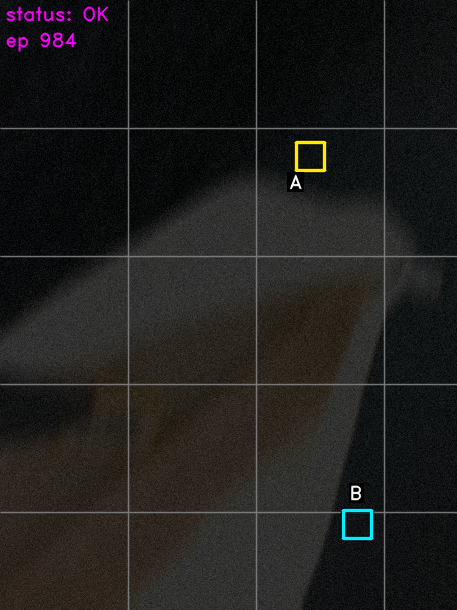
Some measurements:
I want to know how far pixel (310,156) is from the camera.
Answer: 26.4 cm
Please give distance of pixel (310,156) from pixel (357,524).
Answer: 14.3 cm
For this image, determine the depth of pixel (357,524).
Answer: 28.4 cm
